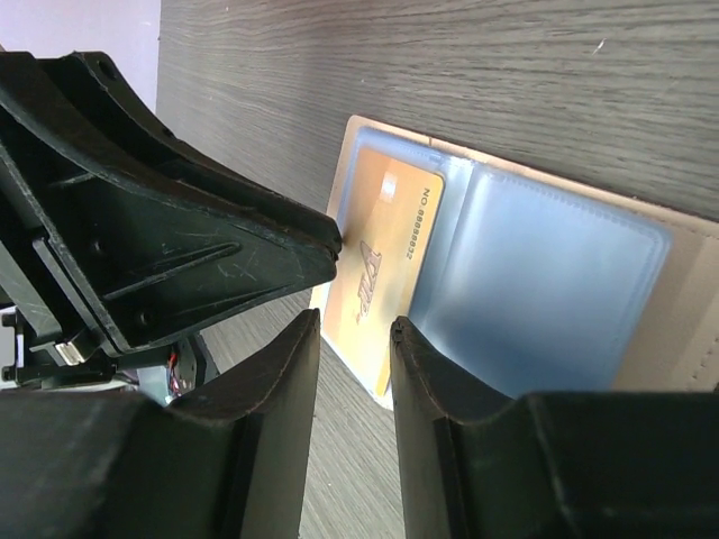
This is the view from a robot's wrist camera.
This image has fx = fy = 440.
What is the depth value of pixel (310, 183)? 233 millimetres.
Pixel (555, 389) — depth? 115 millimetres.
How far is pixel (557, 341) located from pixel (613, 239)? 30 millimetres.
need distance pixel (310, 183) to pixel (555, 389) 161 millimetres.
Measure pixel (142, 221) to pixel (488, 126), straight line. 118 millimetres.
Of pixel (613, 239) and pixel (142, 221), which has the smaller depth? Pixel (613, 239).
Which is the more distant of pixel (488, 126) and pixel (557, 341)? Pixel (488, 126).
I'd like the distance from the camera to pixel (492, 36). 134 millimetres.
